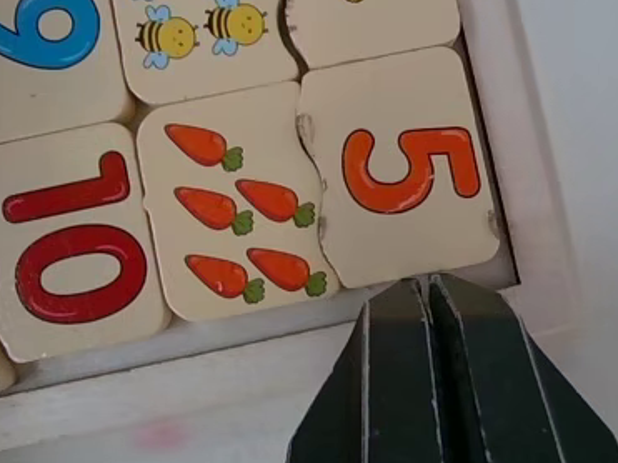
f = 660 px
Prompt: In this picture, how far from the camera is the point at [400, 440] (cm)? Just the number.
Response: 6.2

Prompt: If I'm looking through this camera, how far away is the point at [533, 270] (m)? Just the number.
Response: 0.104

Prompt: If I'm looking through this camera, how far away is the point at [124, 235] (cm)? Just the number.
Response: 10.7

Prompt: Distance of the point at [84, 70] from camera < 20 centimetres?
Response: Yes.

